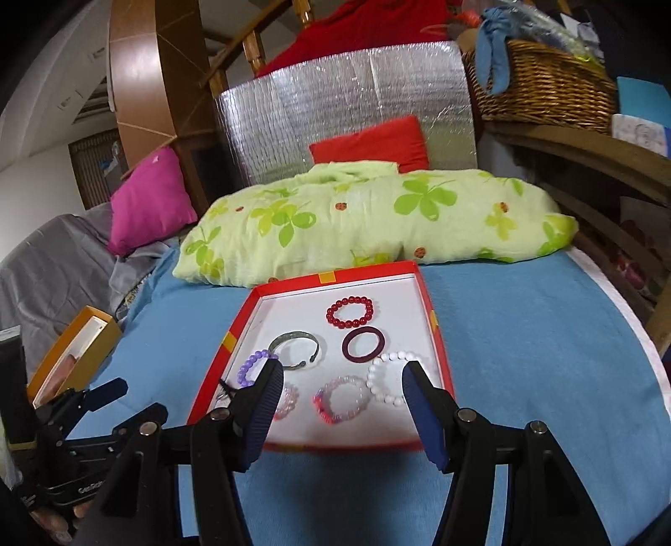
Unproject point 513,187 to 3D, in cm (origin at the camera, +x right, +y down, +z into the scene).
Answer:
(32.6, -20.5, 37.2)

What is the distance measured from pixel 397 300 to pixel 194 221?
74.4 cm

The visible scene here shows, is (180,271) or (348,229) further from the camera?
(180,271)

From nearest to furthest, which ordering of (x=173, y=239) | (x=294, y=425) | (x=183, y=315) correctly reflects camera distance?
(x=294, y=425)
(x=183, y=315)
(x=173, y=239)

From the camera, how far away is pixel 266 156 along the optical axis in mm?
935

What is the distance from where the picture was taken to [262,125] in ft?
2.768

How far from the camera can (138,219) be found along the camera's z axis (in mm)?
661

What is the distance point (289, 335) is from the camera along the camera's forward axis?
33.1 cm

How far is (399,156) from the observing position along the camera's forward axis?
2.494 feet

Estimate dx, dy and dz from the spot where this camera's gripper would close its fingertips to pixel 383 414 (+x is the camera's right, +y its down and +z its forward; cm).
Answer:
(4.0, 7.5, 9.3)

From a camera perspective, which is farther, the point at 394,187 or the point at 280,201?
the point at 280,201

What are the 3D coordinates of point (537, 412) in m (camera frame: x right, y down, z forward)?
(0.191, 0.112, 0.175)

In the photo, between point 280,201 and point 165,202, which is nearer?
point 280,201

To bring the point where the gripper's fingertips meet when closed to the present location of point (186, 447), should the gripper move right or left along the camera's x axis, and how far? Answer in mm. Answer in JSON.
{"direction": "left", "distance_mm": 52}

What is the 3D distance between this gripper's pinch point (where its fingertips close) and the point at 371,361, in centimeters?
15.4

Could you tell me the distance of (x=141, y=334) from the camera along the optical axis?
449 mm

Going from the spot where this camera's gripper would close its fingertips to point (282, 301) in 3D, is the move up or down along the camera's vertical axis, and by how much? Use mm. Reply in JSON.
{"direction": "up", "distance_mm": 28}

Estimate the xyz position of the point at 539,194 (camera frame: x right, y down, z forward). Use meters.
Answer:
(0.414, -0.211, 0.387)

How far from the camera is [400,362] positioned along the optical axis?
0.266 metres

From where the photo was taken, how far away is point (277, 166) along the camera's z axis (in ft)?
3.162

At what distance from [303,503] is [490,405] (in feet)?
0.636

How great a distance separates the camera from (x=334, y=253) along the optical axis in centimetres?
41.2

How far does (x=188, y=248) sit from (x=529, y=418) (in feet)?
2.176

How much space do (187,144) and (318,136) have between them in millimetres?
531

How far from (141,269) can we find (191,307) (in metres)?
0.356

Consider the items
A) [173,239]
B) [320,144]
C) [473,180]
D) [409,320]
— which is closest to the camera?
[409,320]

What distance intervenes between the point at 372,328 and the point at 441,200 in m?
0.232
